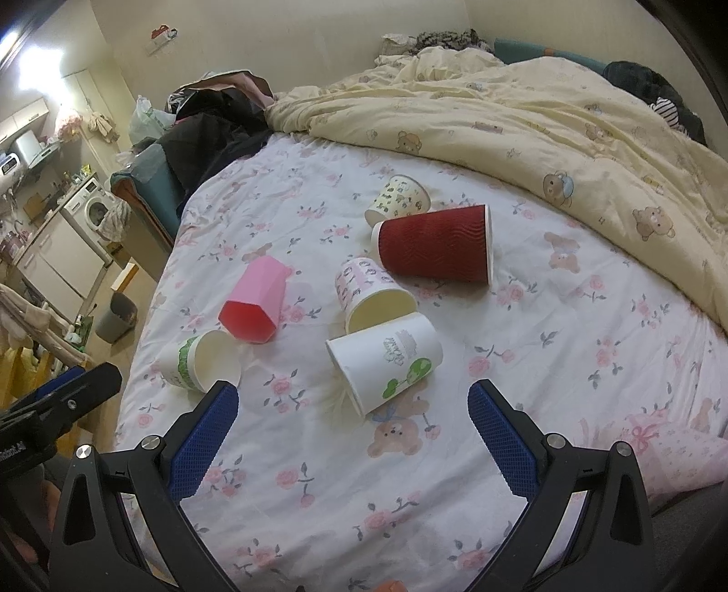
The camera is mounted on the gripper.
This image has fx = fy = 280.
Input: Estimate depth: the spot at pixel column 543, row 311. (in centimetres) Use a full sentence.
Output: The range from the camera to the spot at pixel column 543, row 311 is 23.7 cm.
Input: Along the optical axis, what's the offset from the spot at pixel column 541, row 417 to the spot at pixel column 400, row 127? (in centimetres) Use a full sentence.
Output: The distance from the camera to the spot at pixel column 400, row 127 exceeds that to the spot at pixel column 541, row 417 by 27.6 cm.
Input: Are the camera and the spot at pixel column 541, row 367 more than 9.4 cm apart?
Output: yep
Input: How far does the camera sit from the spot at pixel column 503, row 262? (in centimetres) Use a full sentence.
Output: Looking through the camera, the spot at pixel column 503, row 262 is about 28.9 cm away.
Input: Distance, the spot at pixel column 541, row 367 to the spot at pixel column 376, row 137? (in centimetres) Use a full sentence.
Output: Measured in 3D, the distance from the spot at pixel column 541, row 367 to the spot at pixel column 376, row 137 is 51.0 cm.
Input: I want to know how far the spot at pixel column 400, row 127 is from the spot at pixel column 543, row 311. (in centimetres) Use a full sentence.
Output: The direct distance between the spot at pixel column 400, row 127 and the spot at pixel column 543, row 311 works out to 42.0 cm.
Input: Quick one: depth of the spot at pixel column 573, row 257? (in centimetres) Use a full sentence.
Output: Relative to the camera, the spot at pixel column 573, row 257 sits at a depth of 25.5 cm.
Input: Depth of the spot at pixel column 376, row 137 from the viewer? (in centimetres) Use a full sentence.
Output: The camera is separated from the spot at pixel column 376, row 137 by 50.2 cm.
